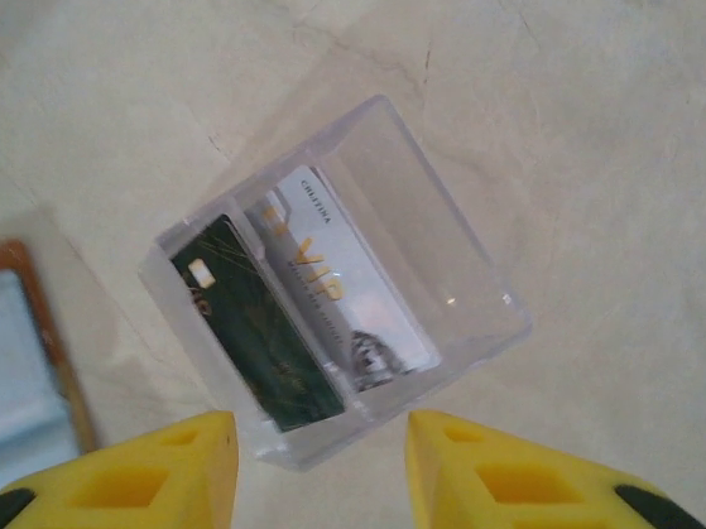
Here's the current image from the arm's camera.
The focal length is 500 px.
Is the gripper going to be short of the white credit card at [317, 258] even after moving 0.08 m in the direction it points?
Yes.

